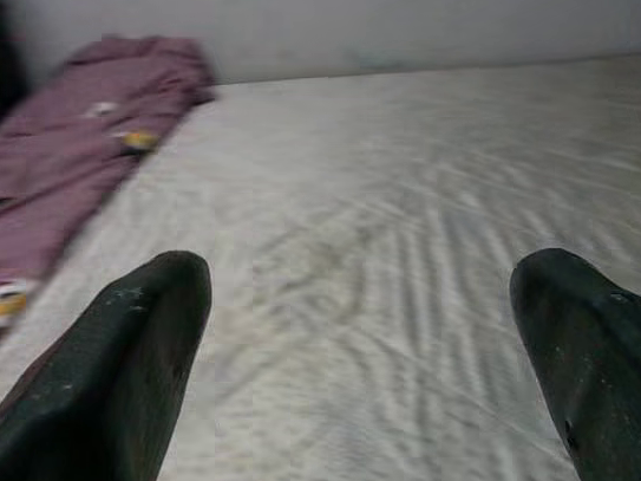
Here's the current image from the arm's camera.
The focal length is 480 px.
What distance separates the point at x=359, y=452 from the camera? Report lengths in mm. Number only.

408

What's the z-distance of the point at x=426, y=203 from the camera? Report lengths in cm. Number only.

73.2

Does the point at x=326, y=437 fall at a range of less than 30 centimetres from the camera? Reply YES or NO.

NO

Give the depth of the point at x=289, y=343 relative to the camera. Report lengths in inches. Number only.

20.5

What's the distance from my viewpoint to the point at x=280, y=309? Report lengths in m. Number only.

0.570

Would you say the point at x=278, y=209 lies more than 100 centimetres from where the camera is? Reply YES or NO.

NO

